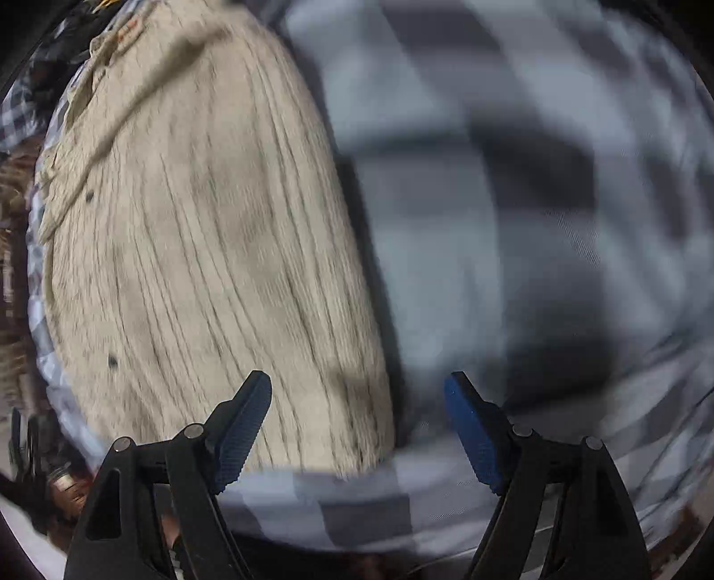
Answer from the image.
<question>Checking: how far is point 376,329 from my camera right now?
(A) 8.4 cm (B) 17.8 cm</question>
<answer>(B) 17.8 cm</answer>
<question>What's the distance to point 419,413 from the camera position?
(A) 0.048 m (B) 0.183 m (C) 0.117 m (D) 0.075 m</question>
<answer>(B) 0.183 m</answer>
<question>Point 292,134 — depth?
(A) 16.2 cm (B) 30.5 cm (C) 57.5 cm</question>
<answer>(A) 16.2 cm</answer>
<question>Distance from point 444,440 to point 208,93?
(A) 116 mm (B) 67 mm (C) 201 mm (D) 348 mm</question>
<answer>(D) 348 mm</answer>
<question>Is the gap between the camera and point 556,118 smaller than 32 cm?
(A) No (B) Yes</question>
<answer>(B) Yes</answer>
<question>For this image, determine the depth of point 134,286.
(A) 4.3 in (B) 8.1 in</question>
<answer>(B) 8.1 in</answer>
